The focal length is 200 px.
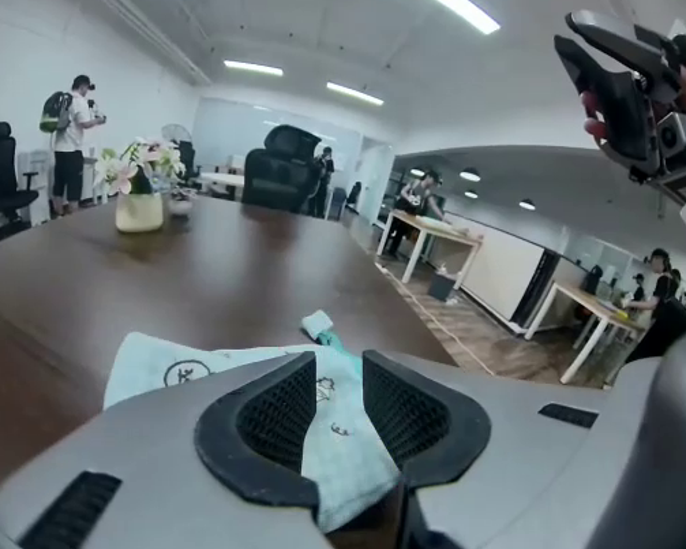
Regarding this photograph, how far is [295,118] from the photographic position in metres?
4.170

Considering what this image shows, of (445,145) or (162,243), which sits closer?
(162,243)

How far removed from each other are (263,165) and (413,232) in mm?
2868

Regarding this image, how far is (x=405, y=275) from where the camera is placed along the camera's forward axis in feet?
8.549

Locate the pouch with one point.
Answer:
(168, 374)

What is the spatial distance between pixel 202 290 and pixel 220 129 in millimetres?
5741

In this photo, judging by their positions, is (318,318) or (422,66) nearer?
(318,318)

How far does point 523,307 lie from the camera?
79.91 inches

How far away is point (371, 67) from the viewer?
3.177 metres

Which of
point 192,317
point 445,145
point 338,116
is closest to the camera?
point 192,317

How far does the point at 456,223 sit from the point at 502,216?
5322mm

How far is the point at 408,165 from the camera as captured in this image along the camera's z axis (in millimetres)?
6167

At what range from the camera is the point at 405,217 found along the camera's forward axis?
264.8 centimetres

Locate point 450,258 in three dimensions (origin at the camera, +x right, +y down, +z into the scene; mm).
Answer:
(1647, -216, 2947)

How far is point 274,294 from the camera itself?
0.303 m

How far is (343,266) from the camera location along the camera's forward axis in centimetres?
47.2

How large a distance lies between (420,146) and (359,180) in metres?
2.088

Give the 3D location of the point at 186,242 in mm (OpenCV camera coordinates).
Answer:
(-315, -58, 350)
